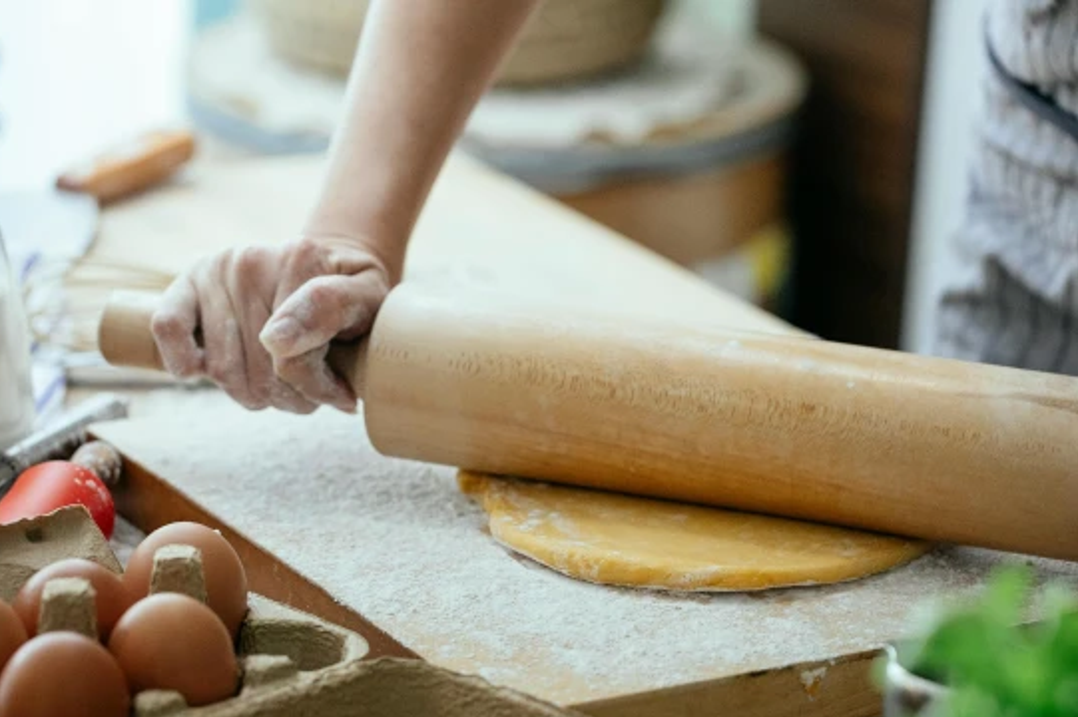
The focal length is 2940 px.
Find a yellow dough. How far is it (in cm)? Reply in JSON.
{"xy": [672, 540], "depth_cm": 117.3}
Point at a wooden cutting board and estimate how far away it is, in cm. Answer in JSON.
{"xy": [441, 534], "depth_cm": 118.8}
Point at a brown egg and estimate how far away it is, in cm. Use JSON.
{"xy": [62, 692], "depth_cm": 95.7}
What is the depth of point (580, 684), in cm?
105.6
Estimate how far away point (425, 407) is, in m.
1.216
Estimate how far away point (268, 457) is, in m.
1.268
